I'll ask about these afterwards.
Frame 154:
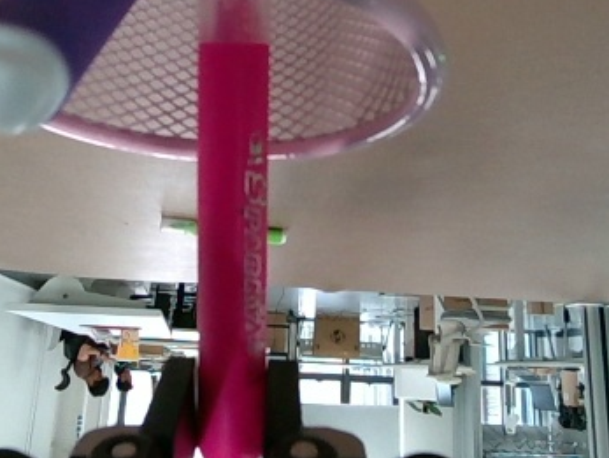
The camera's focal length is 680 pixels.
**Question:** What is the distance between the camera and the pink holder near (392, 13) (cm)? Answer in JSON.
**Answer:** {"result_cm": 9.8}

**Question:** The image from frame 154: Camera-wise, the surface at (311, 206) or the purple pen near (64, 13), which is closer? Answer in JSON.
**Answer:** {"result": "purple pen near (64, 13)"}

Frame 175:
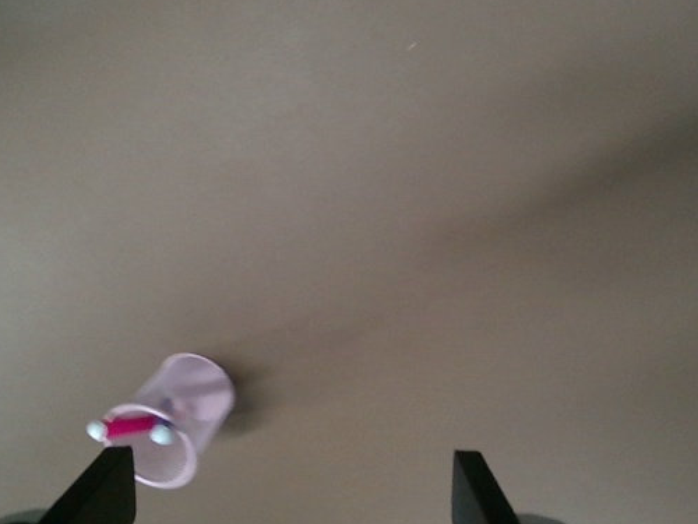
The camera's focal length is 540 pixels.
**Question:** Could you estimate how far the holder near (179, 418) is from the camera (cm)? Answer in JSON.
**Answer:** {"result_cm": 48.5}

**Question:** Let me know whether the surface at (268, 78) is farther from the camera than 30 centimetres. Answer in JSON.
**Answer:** {"result": true}

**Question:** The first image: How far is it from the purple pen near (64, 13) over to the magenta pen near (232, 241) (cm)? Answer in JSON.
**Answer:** {"result_cm": 6.1}

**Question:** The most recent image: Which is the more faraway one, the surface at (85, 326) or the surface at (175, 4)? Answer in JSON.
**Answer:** {"result": "surface at (85, 326)"}

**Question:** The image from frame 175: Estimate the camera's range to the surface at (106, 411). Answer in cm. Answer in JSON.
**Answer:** {"result_cm": 61.3}

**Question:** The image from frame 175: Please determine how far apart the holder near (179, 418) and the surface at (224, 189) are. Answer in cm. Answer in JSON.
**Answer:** {"result_cm": 21.2}

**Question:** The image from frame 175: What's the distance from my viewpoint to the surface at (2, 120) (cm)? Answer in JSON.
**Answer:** {"result_cm": 51.2}

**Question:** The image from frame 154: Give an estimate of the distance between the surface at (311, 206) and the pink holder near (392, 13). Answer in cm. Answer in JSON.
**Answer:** {"result_cm": 52.2}

